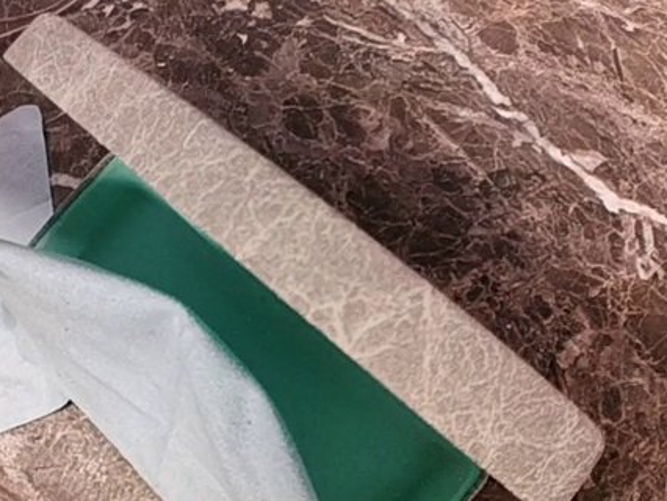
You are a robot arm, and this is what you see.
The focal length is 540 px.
Give me the depth of the spot at pixel (64,188).
1) 0.194 meters 2) 0.128 meters
=> 1
Give me the depth of the spot at pixel (245,39).
1) 0.336 meters 2) 0.205 meters
=> 2
Give me the depth of the spot at pixel (216,149).
1) 0.054 meters 2) 0.031 meters 3) 0.093 meters
=> 3
